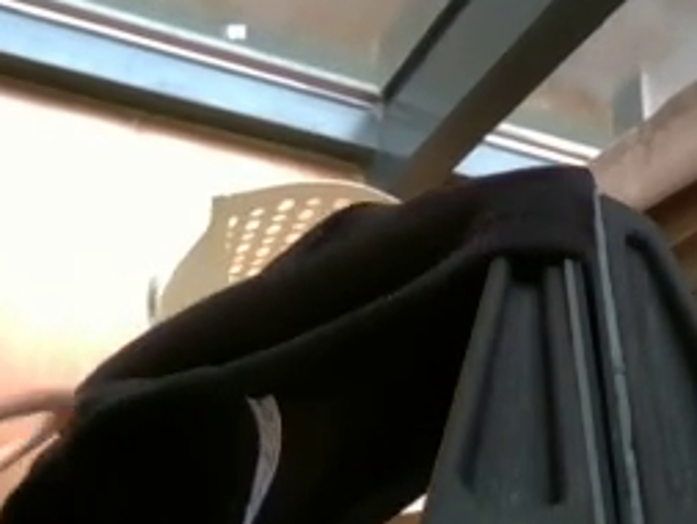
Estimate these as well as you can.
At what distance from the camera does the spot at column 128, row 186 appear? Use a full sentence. In this image, the depth of the spot at column 128, row 186 is roughly 130.7 centimetres.
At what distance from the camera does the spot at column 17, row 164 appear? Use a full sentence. In this image, the depth of the spot at column 17, row 164 is roughly 127.4 centimetres.
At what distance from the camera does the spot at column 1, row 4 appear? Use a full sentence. In this image, the depth of the spot at column 1, row 4 is roughly 130.1 centimetres.
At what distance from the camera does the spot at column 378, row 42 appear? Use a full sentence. In this image, the depth of the spot at column 378, row 42 is roughly 129.7 centimetres.
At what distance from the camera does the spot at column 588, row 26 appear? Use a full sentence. In this image, the depth of the spot at column 588, row 26 is roughly 89.0 centimetres.
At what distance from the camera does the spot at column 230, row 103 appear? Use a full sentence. In this image, the depth of the spot at column 230, row 103 is roughly 132.1 centimetres.
